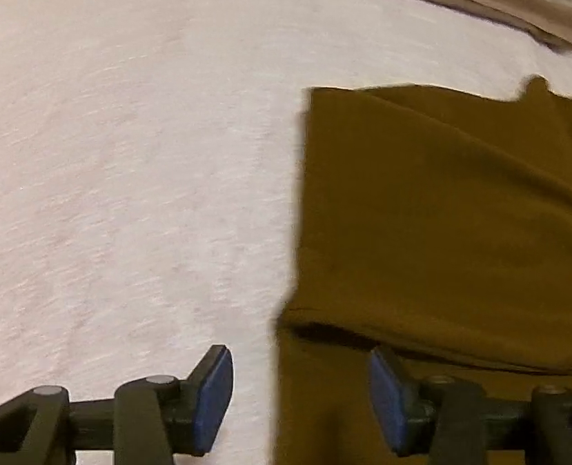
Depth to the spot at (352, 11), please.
Approx. 38.0 cm

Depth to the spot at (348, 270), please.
Approx. 23.9 cm

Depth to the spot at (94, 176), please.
Approx. 25.8 cm

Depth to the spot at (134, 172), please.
Approx. 26.3 cm

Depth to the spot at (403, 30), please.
Approx. 37.4 cm

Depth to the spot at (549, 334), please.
Approx. 22.5 cm

